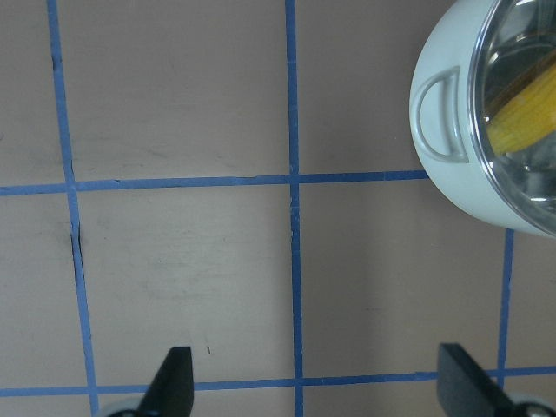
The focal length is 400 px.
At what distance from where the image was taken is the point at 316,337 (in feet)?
1.510

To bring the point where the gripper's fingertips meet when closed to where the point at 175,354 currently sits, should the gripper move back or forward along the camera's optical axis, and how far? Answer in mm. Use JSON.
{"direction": "back", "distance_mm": 22}

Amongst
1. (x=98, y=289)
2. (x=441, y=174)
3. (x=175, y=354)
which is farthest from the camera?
(x=98, y=289)

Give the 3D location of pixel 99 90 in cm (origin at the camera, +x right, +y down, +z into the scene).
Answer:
(-18.8, -12.0, 41.3)

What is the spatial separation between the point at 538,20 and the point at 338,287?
0.324 meters

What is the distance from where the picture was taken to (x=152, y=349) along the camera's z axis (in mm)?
458

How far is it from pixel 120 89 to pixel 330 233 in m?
0.267

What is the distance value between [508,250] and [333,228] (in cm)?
20.0

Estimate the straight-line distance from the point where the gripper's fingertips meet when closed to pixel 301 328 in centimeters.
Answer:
30.8

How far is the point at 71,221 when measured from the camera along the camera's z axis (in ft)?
1.420

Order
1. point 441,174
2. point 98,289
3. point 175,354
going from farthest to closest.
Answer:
point 98,289 → point 441,174 → point 175,354

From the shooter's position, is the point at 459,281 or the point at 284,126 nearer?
the point at 284,126

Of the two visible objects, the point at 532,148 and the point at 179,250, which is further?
the point at 179,250

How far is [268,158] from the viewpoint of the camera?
1.405 ft

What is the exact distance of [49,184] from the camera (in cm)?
42.6

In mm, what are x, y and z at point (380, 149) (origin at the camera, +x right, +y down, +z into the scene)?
(105, -62, 430)

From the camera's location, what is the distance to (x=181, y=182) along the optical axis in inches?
16.92

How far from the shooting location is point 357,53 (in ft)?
1.359

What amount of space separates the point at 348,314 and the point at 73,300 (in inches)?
12.15

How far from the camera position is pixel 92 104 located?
41.5 cm

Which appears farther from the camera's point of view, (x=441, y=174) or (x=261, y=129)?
(x=261, y=129)

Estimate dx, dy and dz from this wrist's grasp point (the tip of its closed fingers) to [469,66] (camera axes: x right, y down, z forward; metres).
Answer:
(0.124, -0.161, 0.130)

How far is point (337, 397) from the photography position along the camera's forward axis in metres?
0.472

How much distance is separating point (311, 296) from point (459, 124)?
0.795 feet

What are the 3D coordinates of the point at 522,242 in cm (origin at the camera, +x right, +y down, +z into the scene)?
(27.0, 3.9, 44.9)

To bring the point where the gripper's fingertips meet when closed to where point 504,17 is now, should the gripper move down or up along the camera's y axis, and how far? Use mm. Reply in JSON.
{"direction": "up", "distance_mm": 198}

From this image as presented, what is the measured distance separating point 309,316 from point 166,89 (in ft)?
0.957
